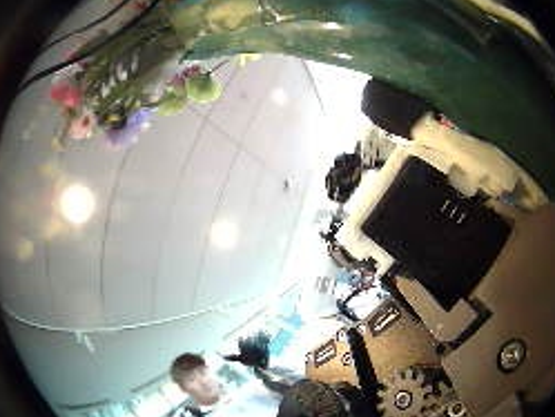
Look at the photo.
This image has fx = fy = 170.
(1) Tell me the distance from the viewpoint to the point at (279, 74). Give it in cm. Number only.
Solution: 242.1
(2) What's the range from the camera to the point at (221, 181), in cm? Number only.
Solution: 207.9
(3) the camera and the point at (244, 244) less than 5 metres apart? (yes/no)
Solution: yes
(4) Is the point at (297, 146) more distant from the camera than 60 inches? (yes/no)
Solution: yes
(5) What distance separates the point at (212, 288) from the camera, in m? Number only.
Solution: 2.212
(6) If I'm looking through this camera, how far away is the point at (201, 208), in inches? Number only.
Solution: 75.2
